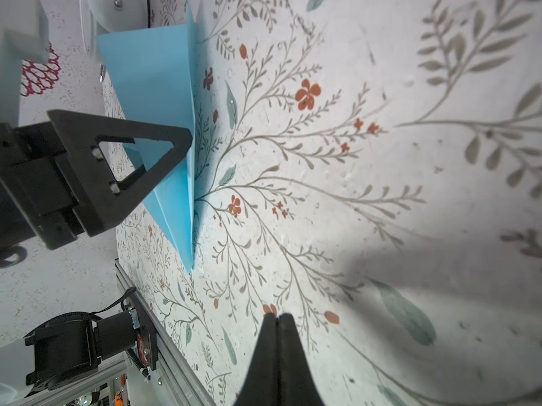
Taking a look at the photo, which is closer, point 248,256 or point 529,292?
point 529,292

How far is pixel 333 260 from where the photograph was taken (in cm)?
10.5

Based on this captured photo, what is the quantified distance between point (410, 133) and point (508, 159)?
26 mm

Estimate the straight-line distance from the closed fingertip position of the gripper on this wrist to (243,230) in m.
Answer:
0.07

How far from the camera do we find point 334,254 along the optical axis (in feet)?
0.34

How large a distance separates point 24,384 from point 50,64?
0.65 metres

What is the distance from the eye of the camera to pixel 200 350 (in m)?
0.24

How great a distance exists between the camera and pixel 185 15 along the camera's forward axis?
19.7 cm

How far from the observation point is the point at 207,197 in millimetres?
196

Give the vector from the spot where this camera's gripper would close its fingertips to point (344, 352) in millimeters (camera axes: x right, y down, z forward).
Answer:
(31, 17, 10)

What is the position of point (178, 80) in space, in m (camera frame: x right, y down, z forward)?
(-0.073, -0.091, 0.181)

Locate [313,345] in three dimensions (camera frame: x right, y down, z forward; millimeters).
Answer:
(22, 70, 120)

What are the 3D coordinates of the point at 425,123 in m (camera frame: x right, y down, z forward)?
(0.051, -0.025, 0.072)

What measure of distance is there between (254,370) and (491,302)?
2.82 inches

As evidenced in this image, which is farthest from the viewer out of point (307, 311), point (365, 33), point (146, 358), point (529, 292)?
point (146, 358)

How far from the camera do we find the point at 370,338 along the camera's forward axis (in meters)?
0.10

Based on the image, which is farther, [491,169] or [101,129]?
[101,129]

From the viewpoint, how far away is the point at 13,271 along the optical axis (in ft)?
1.84

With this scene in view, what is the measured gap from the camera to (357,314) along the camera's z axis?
9.8cm

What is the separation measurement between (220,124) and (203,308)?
0.539ft

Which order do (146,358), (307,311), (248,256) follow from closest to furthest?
(307,311) < (248,256) < (146,358)

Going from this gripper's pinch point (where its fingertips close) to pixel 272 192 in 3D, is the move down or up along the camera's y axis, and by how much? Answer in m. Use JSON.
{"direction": "up", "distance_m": 0.054}

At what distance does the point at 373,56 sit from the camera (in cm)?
8.2

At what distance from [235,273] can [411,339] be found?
121mm

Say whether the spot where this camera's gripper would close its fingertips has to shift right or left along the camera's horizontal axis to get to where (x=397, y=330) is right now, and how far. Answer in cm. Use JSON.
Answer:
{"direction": "right", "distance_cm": 4.5}

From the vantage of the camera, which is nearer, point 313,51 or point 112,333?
point 313,51
